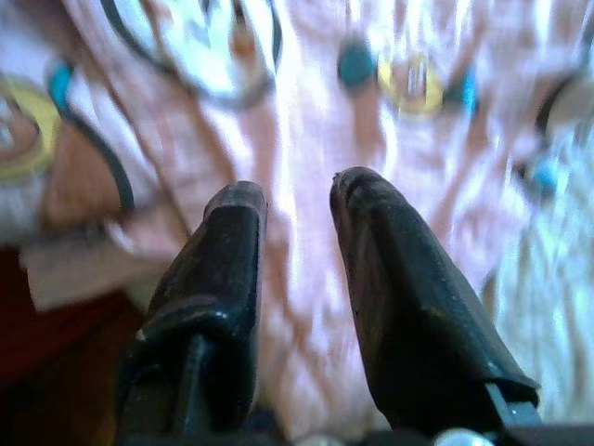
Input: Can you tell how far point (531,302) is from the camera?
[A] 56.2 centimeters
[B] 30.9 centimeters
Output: B
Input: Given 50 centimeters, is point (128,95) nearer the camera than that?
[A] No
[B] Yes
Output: B
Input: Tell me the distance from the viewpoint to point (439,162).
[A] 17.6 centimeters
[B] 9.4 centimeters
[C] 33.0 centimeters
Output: C
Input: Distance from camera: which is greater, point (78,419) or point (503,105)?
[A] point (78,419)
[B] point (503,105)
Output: A
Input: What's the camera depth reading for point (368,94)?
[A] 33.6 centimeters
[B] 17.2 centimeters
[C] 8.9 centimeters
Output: A
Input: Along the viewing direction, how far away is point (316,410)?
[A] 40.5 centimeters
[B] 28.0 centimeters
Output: B
